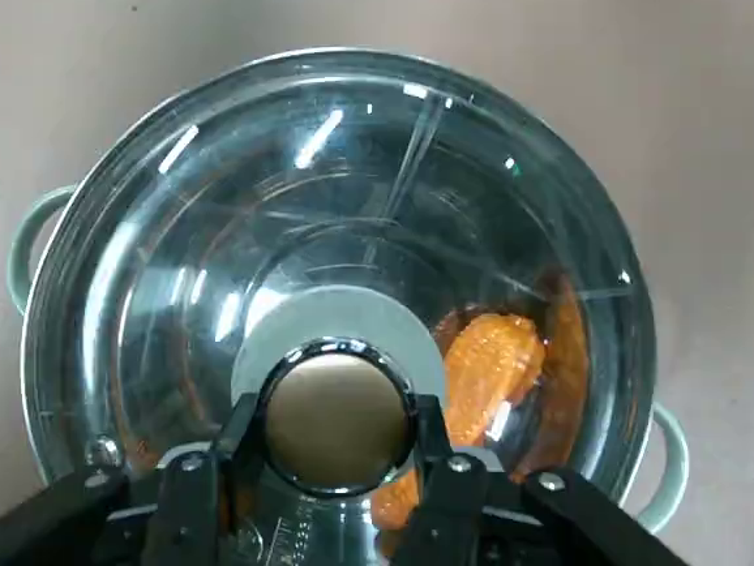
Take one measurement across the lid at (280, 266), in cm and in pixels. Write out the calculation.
Actual size ≈ 21.3 cm
Edges: (43, 259), (642, 279)
Size in pixels = sqrt((642 - 43)^2 + (279 - 259)^2) = 599 px
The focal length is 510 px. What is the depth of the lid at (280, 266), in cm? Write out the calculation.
Distance from the camera = focal length * actual size / size in pixels = 510 * 21.3 / 599 = 18.1 cm
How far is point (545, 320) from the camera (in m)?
0.198
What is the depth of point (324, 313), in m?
0.151
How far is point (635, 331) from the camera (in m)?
0.185
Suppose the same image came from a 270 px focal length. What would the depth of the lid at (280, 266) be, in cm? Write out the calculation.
Distance from the camera = focal length * actual size / size in pixels = 270 * 21.3 / 599 = 9.6 cm
